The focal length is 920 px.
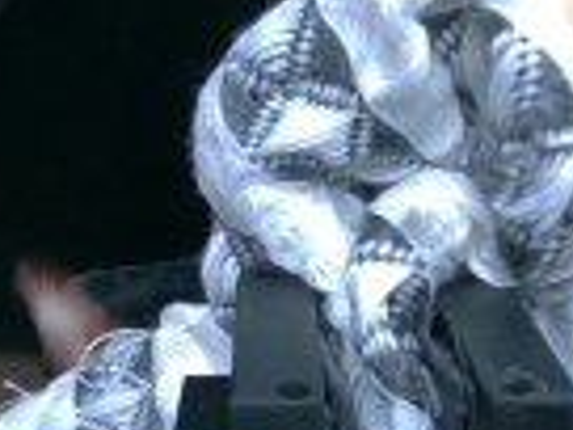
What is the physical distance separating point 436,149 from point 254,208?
20 millimetres

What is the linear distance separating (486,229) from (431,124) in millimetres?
12

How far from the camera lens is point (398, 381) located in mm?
86

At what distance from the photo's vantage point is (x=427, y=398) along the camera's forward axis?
3.37 inches

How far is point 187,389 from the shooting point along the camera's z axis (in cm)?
8.7

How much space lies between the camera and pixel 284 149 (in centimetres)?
9.4

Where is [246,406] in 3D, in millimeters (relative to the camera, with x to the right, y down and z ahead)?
(-3, 16, 74)

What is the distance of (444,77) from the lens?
93mm

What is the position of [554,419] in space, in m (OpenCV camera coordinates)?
(0.022, 0.017, 0.073)

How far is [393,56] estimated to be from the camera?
0.09 m

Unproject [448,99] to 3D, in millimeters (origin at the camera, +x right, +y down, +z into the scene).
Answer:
(16, -12, 94)

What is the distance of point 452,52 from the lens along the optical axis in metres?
0.09

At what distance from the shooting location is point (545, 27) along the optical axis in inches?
3.56

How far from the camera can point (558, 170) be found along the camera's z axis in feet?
0.30
